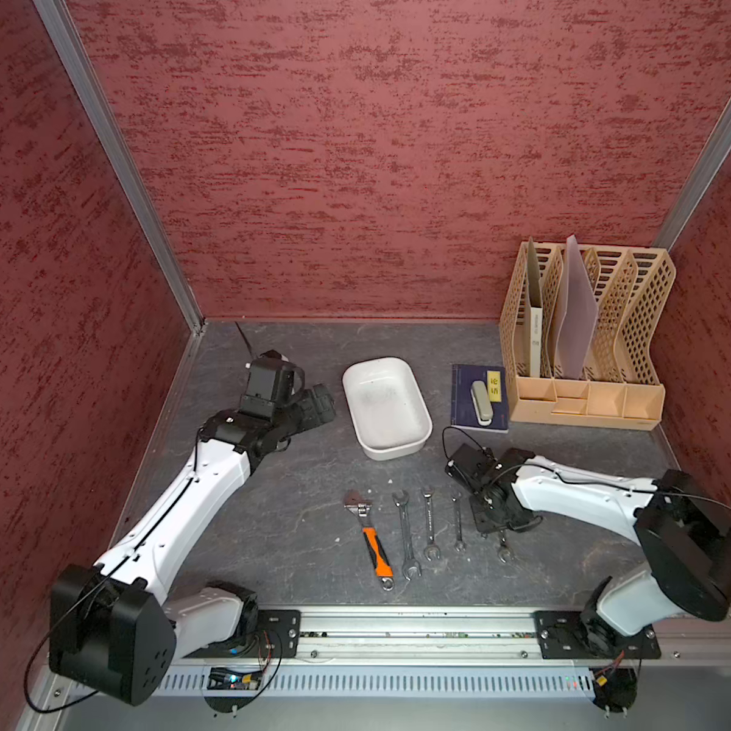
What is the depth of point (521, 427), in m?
1.024
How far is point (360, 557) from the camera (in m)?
0.838
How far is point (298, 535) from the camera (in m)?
0.865
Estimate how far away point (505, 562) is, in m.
0.831
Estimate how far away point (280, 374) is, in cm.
63.0
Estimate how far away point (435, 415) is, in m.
1.040
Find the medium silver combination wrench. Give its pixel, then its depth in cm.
(432, 552), 84.2 cm
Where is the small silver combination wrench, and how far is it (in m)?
(460, 542), 0.860 m
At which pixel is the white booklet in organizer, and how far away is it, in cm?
(537, 313), 85.8 cm
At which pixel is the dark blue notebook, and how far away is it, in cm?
(463, 413), 103.5 cm
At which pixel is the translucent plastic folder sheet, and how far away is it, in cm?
(576, 329), 97.5 cm
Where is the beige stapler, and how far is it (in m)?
(479, 394), 1.035 m
